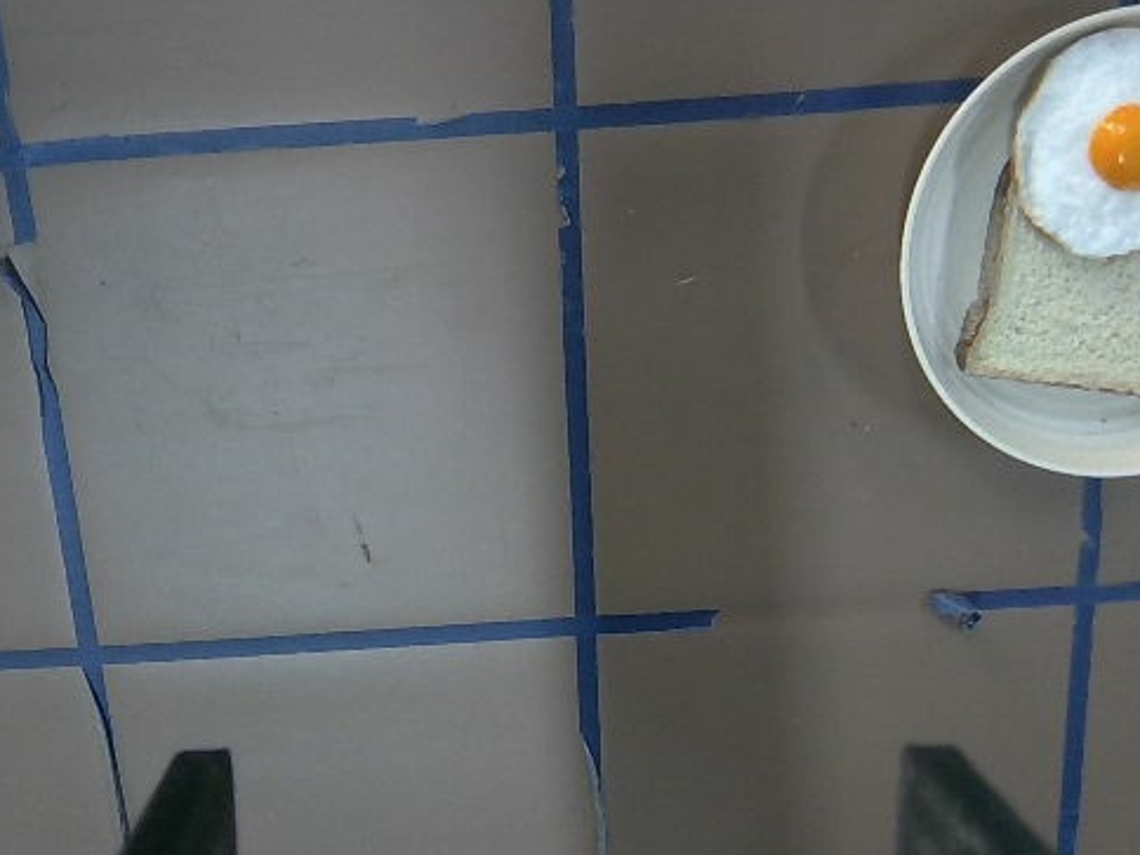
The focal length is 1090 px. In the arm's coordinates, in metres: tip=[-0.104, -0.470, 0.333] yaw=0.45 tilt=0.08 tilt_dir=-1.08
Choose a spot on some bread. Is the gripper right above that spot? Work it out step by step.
Bread: pixel (1129, 326)
Spot straight below the gripper: (501, 366)
Gap right in the image ≈ 0.271 m
Gap up in the image ≈ 0.014 m
Image right, in the arm's axes = (cos(yaw), sin(yaw)) = (cos(0.45), sin(0.45)) = (0.900, 0.435)
Image up, in the arm's axes = (-sin(yaw), cos(yaw)) = (-0.435, 0.900)
Move = gap right × image right + gap up × image up = 0.271 × (0.900, 0.435) + 0.014 × (-0.435, 0.900) = (0.238, 0.130) m
New position = tip + move = (-0.104, -0.470) + (0.238, 0.130) = (0.134, -0.340) m
Length of the move = √(0.238² + 0.130²) = 0.271 m
Lined up (within 0.02 m)? 0.271 ≥ 0.02, so no
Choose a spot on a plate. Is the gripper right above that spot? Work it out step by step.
Plate: pixel (1056, 427)
Spot straight below the gripper: (501, 366)
Gap right in the image ≈ 0.247 m
Gap up in the image ≈ -0.032 m
Image right, in the arm's axes = (cos(yaw), sin(yaw)) = (cos(0.45), sin(0.45)) = (0.900, 0.435)
Image up, in the arm's axes = (-sin(yaw), cos(yaw)) = (-0.435, 0.900)
Move = gap right × image right + gap up × image up = 0.247 × (0.900, 0.435) + (-0.032) × (-0.435, 0.900) = (0.236, 0.079) m
New position = tip + move = (-0.104, -0.470) + (0.236, 0.079) = (0.132, -0.391) m
Length of the move = √(0.236² + 0.079²) = 0.249 m
Lined up (within 0.02 m)? 0.249 ≥ 0.02, so no
